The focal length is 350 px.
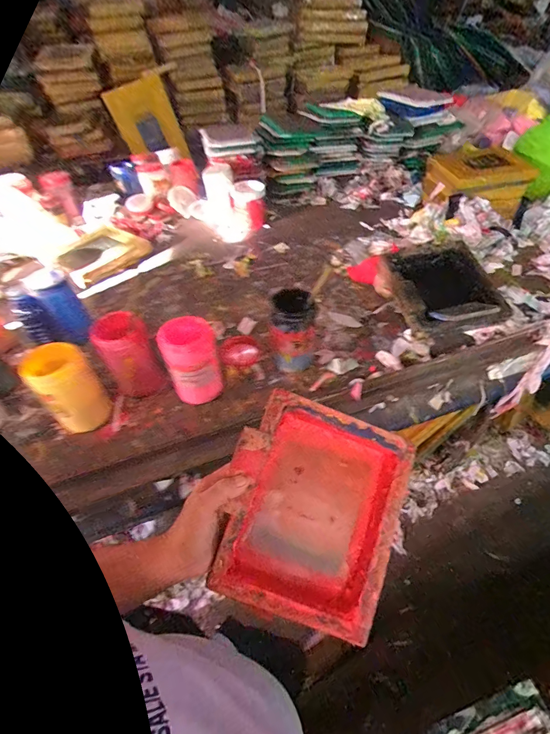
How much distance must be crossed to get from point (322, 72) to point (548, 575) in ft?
8.22

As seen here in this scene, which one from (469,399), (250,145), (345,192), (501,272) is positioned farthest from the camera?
(345,192)

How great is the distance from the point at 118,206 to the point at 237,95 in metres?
0.91

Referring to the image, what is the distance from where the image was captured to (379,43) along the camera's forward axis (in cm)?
188.4

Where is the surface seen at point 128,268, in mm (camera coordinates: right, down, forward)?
(-460, -308, 1099)

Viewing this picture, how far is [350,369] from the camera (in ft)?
2.59

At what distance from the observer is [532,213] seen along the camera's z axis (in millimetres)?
1118

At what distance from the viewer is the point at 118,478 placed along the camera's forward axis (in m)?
0.63

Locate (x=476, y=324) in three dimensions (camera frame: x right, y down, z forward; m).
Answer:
(0.471, -0.098, 0.818)

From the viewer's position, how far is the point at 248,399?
74.1 cm

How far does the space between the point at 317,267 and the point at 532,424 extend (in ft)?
4.44

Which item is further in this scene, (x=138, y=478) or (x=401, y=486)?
(x=138, y=478)

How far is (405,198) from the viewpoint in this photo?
134.5cm

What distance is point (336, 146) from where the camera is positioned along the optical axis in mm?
1320

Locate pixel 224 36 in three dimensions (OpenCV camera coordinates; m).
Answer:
(-0.232, -1.523, 1.613)

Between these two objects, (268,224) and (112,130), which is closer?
(268,224)

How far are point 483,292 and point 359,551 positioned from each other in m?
0.70

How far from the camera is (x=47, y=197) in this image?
119.5 cm

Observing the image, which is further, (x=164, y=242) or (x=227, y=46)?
(x=227, y=46)

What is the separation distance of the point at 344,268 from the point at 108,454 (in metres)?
0.80

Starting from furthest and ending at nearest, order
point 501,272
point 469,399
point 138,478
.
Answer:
1. point 501,272
2. point 469,399
3. point 138,478

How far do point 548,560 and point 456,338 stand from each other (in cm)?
119.1

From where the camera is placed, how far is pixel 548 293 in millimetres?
926
